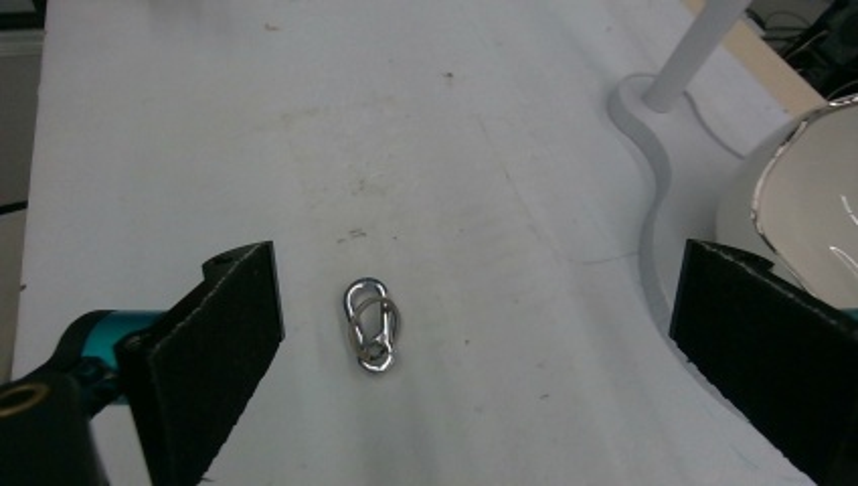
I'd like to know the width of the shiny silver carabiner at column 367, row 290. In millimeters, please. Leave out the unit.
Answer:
25
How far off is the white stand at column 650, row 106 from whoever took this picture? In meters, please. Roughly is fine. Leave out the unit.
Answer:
0.30
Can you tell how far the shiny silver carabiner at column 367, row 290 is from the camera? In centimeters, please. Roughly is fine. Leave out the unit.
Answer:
23
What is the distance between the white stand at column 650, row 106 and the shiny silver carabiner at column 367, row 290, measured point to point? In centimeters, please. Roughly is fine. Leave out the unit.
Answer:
23
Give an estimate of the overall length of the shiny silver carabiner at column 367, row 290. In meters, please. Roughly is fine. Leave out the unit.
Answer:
0.05
